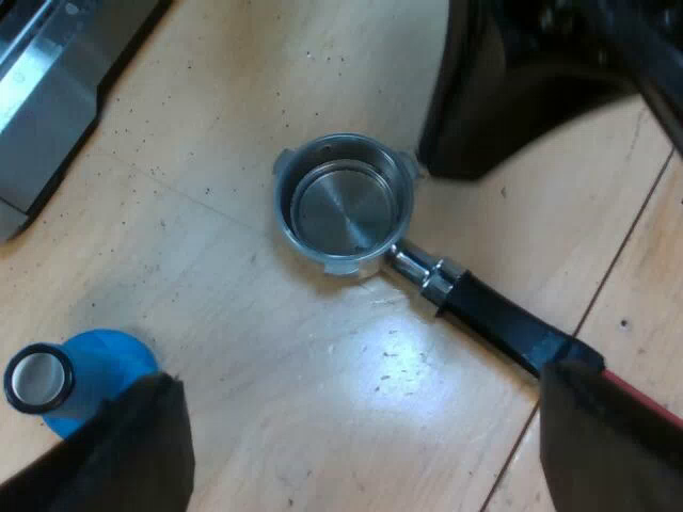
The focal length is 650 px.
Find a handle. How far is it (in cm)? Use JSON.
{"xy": [503, 321], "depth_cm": 27.7}
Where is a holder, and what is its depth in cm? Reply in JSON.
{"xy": [344, 203], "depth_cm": 29.5}
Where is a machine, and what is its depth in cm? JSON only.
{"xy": [42, 96], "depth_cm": 26.7}
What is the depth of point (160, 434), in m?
0.10
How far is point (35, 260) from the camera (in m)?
0.30
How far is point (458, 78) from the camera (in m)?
0.19
